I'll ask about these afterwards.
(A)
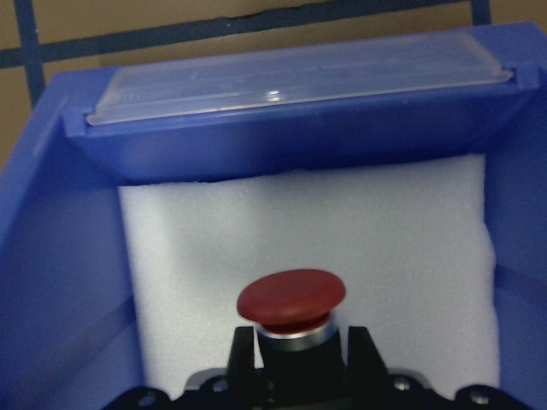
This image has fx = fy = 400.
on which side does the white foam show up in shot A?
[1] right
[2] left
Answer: 1
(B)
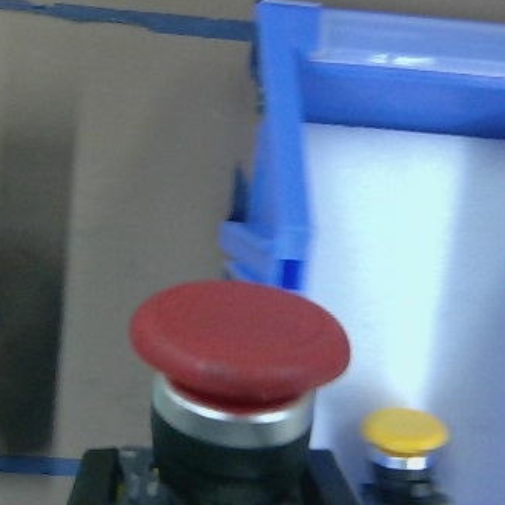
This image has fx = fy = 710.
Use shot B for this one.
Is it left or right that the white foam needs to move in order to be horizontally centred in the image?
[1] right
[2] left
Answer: 2
